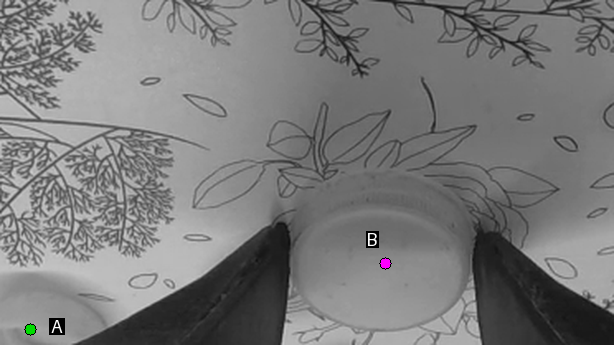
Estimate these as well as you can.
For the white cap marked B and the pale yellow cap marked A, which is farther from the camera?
the pale yellow cap
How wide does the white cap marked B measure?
39 mm
